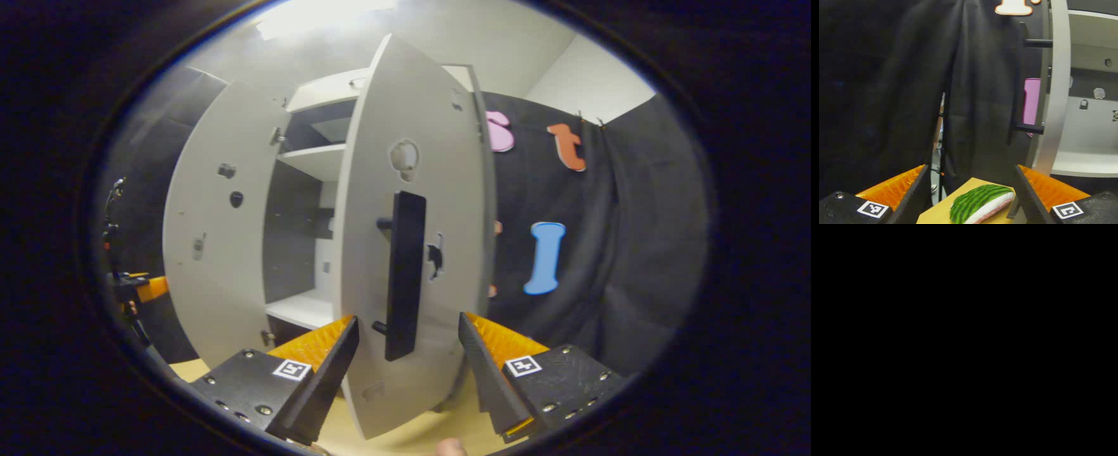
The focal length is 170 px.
Q1. What's the camera-distance offset of the spot at pixel <1003, 181> beyond the spot at pixel <879, 109>? Give it in millimetres.
A1. about 265 mm

Q2. I'm trying to figure out if the spot at pixel <905, 152> or the spot at pixel <1007, 121> is closer to the camera. Which?
A2. the spot at pixel <905, 152>

Q3. how much deeper in the frame is the spot at pixel <947, 62> than the spot at pixel <891, 89>
Give it in millimetres.
A3. about 146 mm

Q4. What is the direct line distance between the spot at pixel <1007, 121> and the spot at pixel <1003, 181>? Give it in millimetres.
A4. about 340 mm

Q5. Compute the depth of the spot at pixel <886, 148> in camera coordinates. Give it in millimetres.
A5. about 534 mm

Q6. The spot at pixel <905, 152> and the spot at pixel <886, 148>: distance? Give it in millimetres.
A6. about 89 mm

Q7. How much is the distance from the spot at pixel <891, 89> to the spot at pixel <879, 109>? Give it in millimetres.
A7. about 85 mm

